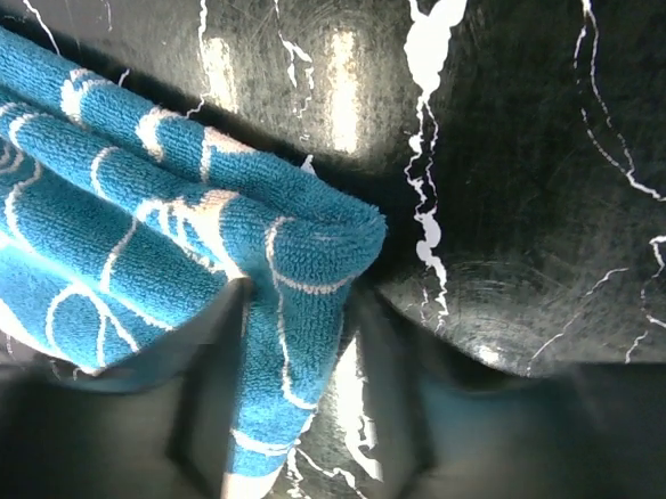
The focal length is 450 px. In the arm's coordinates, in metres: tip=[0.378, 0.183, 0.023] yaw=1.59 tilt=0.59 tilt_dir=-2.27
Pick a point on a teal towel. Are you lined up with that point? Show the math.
Teal towel: at (99, 214)
Where the gripper would land: (300, 288)
Error right in the image ≈ -0.074 m
Error up in the image ≈ 0.018 m
Image right, in the arm's axes = (cos(yaw), sin(yaw)) = (cos(1.59), sin(1.59)) = (-0.019, 1.000)
Image up, in the arm's axes = (-sin(yaw), cos(yaw)) = (-1.000, -0.019)
Move = error right · image right + error up · image up = -0.074 · (-0.019, 1.000) + 0.018 · (-1.000, -0.019) = (-0.017, -0.074) m
Target = tip + move = (0.378, 0.183) + (-0.017, -0.074) = (0.361, 0.109) m
Distance to move = √((-0.017)² + (-0.074)²) = 0.076 m
Lined up (within 0.02 m)? 0.076 ≥ 0.02, so no
